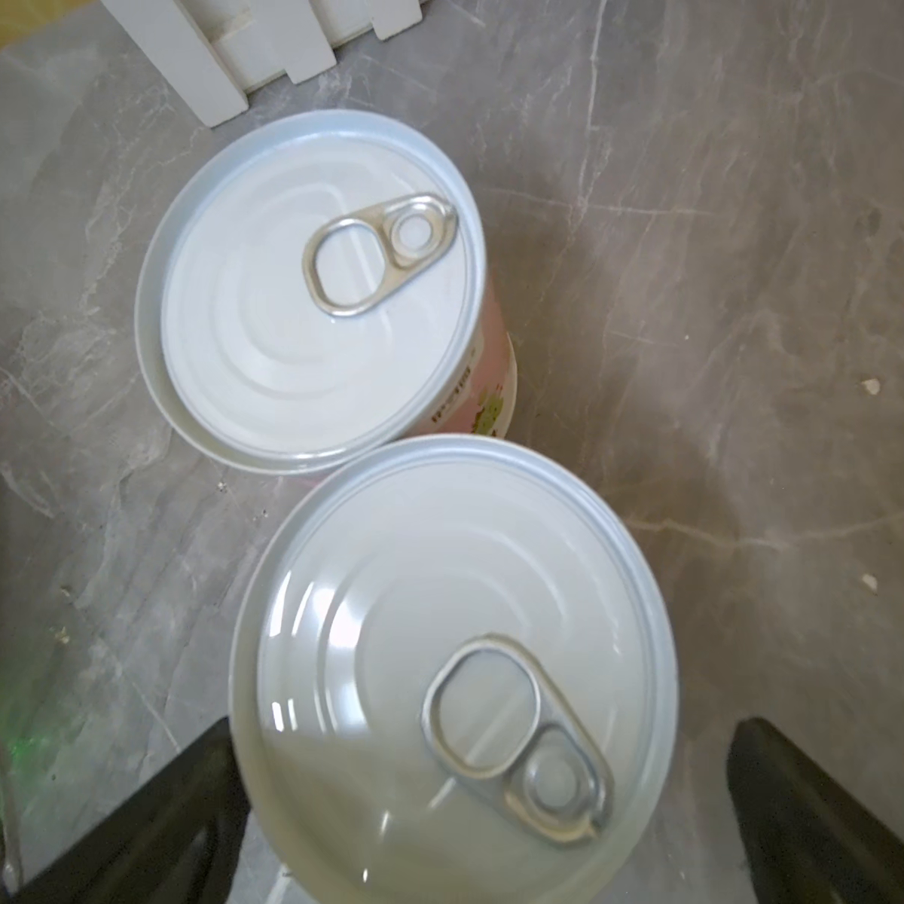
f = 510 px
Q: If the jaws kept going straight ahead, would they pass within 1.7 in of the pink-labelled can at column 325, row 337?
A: No
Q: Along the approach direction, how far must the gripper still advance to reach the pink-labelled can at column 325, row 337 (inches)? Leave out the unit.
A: 1.5
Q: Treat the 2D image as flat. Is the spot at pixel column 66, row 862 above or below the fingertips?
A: Below
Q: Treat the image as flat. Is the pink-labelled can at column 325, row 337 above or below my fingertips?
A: Above
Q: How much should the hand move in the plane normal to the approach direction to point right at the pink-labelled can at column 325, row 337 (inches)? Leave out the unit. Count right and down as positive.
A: (-1.3, -2.4)
